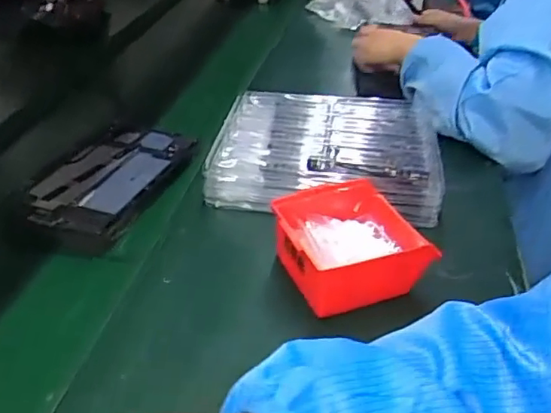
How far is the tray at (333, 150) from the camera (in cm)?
76.3
